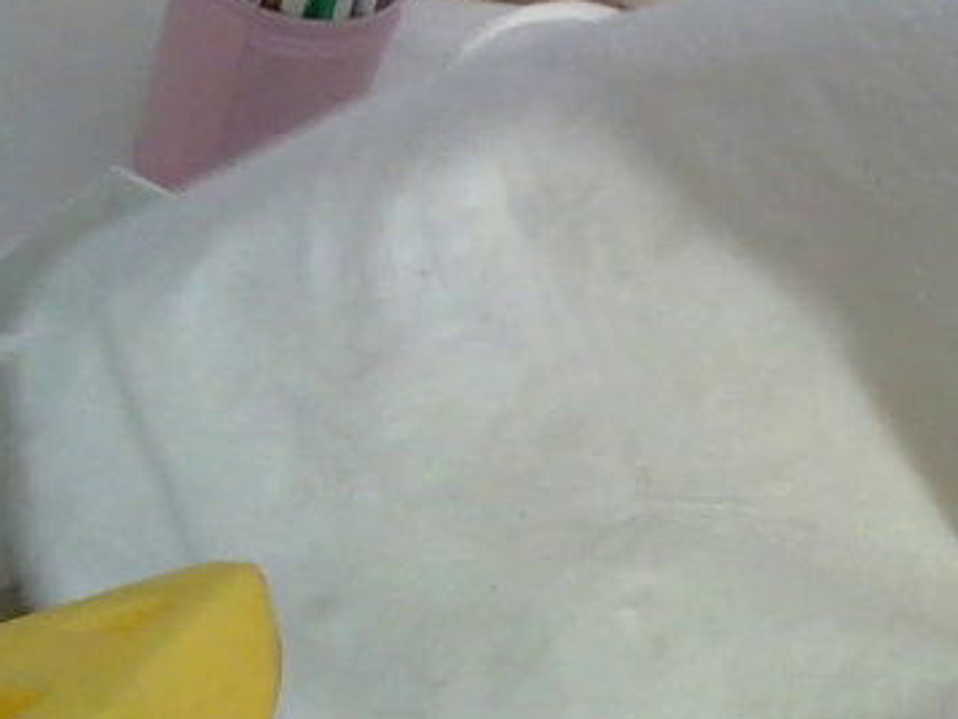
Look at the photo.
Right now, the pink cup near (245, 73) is 43.1 centimeters from the gripper tips.
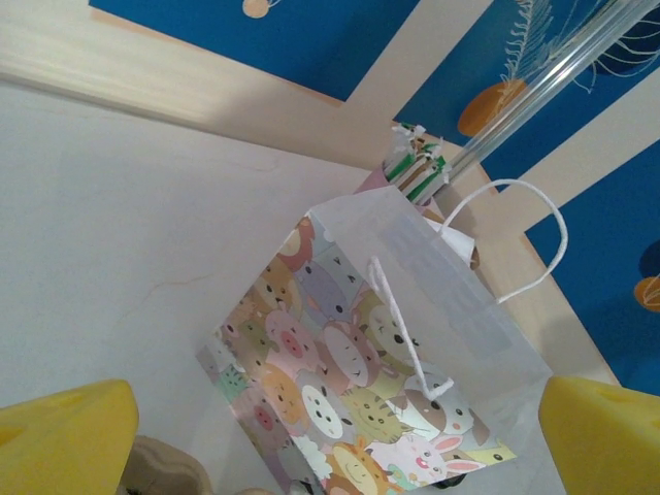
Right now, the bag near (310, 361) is 25.1 centimeters from the gripper tips.
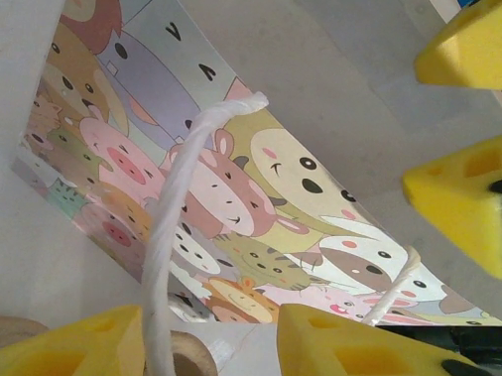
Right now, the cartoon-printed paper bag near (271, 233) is 9.0 centimeters from the gripper tips.
